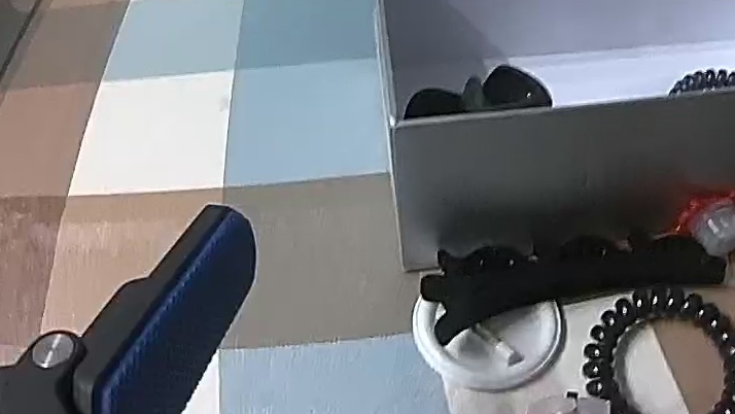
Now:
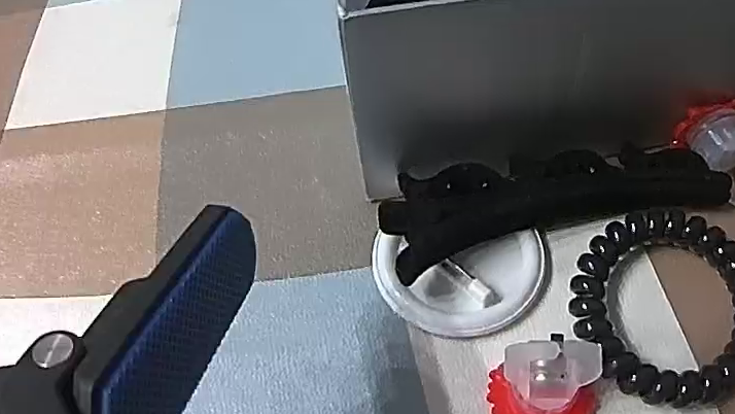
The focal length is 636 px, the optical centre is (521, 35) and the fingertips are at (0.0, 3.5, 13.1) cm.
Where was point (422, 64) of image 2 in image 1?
[460, 164]
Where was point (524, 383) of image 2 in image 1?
out of view
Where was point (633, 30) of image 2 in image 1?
[643, 143]
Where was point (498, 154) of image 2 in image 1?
[524, 237]
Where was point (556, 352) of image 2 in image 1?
[571, 406]
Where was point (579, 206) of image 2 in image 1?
[592, 283]
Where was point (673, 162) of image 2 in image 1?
[675, 246]
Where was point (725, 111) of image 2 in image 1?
[723, 203]
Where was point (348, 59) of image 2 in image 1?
[395, 158]
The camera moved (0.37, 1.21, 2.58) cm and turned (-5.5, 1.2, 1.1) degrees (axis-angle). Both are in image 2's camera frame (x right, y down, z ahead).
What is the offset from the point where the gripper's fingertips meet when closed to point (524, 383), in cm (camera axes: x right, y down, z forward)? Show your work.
Same point in image 1: out of view, so can't triangulate
Estimated depth ~ 11.9 cm
Right of the camera ~ 0.1 cm
Down from the camera ~ 7.3 cm
From the fingertips = (right, down, depth) - fingertips = (0.1, 7.3, 11.9) - (0.0, 3.5, 13.1) = (0.1, 3.8, -1.2) cm
Would closing now pinch that exact spot? no
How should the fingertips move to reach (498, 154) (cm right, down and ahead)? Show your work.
Same point in image 1: (524, 237)
Lens distortion: too large to triangulate
Estimated depth ~ 16.1 cm
Right of the camera = (x - centre x) * depth / focal length = (498 - 521) * 16.1 / 636 = -0.6 cm
Down from the camera = (y - centre y) * depth / focal length = (154 - 35) * 16.1 / 636 = 3.0 cm
From the fingertips = (right, down, depth) - fingertips = (-0.6, 3.0, 16.1) - (0.0, 3.5, 13.1) = (-0.6, -0.5, 3.0) cm
Would closing now pinch that exact spot? no
